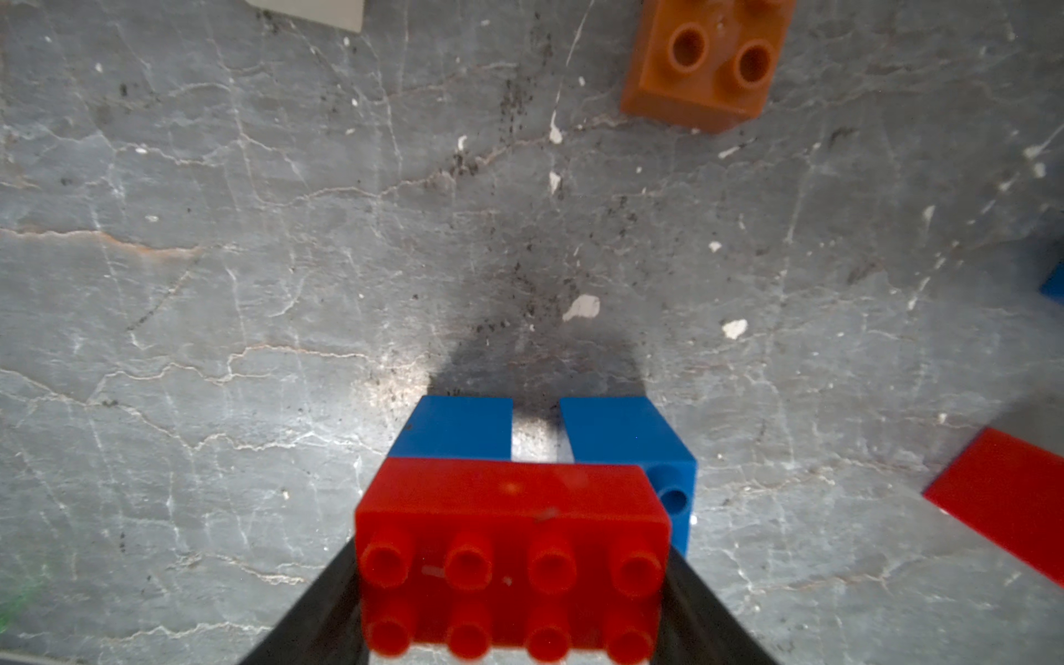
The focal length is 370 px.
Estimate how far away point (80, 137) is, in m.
0.114
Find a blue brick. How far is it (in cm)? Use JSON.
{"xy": [618, 430], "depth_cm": 11.4}
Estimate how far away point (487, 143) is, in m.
0.113
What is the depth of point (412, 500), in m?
0.079
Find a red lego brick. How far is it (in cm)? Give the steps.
Position in the image: (504, 552)
Opposite edges: (357, 555), (664, 566)
Size in the image = √((664 − 357)² + (566 − 555)²) = 307 px
True size ≈ 6.0 cm
Distance from the camera = focal length × true size ÷ size in the image = 370 × 6.0 ÷ 307 = 7.2 cm
